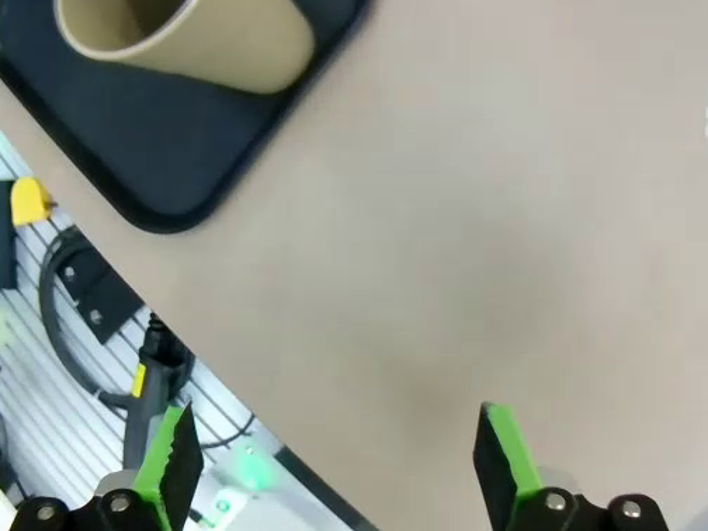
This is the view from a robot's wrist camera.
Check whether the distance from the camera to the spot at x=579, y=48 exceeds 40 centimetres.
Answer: no
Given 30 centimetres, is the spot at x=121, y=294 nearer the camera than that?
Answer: no
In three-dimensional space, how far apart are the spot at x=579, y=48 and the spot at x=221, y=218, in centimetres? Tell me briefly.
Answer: Straight line: 26.8 centimetres.
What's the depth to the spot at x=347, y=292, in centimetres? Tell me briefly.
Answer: Around 33.6 centimetres.
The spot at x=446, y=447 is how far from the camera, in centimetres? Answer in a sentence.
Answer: It's 33.6 centimetres away.
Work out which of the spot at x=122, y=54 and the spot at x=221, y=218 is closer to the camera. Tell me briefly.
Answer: Looks like the spot at x=122, y=54.
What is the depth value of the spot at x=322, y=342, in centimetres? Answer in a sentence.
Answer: I'd say 34.4 centimetres.
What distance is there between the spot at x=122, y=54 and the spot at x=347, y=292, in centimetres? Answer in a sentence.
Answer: That's roughly 20.9 centimetres.
